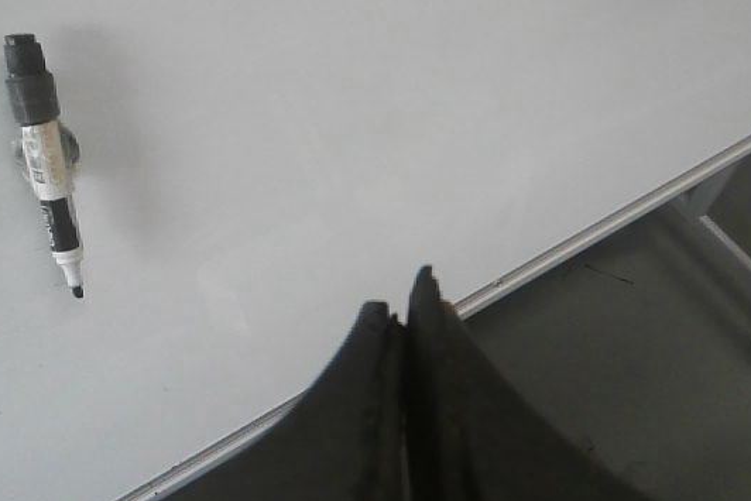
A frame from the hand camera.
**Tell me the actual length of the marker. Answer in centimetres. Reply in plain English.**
Somewhere around 13.6 cm.

